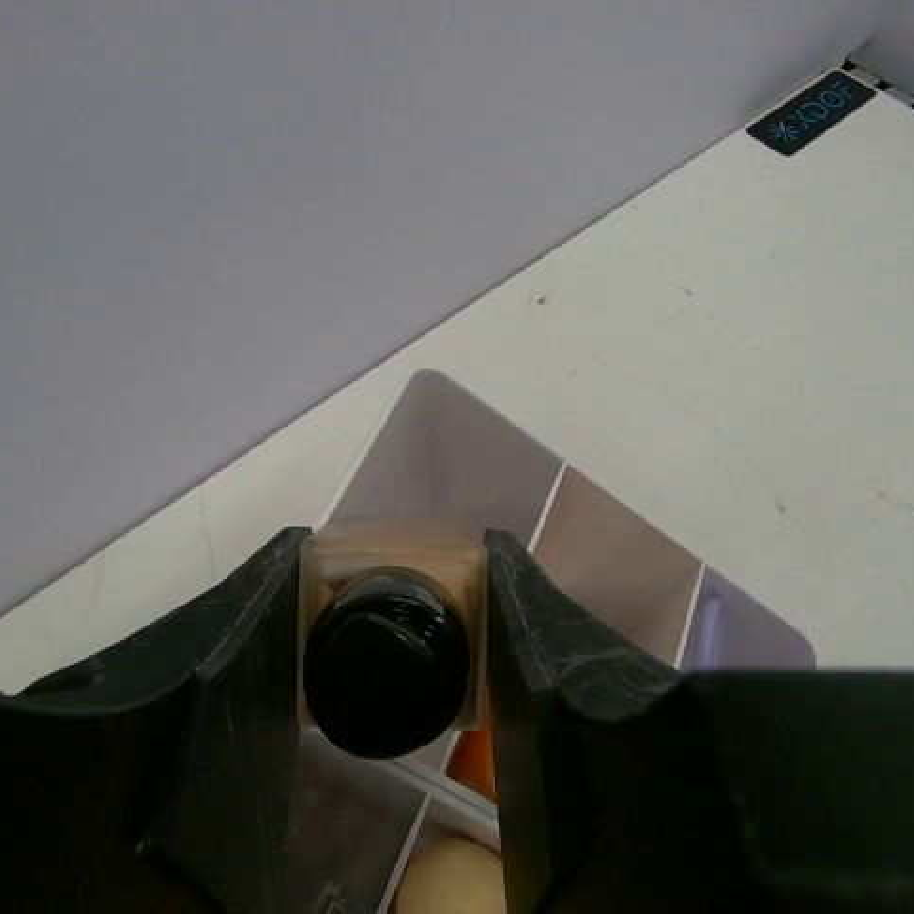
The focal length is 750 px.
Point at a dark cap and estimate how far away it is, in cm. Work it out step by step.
Pixel: (387, 648)
Edges: (312, 714), (458, 620)
Span in the image = sqrt((458 - 312)^2 + (714 - 620)^2) = 174 px
Real span: about 2.6 cm
Depth = focal length * real span / span in the image = 750 * 2.6 / 174 = 11.2 cm
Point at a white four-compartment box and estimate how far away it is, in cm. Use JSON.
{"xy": [612, 553], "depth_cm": 23.8}
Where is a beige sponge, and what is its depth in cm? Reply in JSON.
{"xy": [444, 886], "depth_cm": 19.3}
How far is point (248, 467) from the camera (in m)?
0.339
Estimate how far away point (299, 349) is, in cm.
32.1
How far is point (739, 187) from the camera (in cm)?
44.6
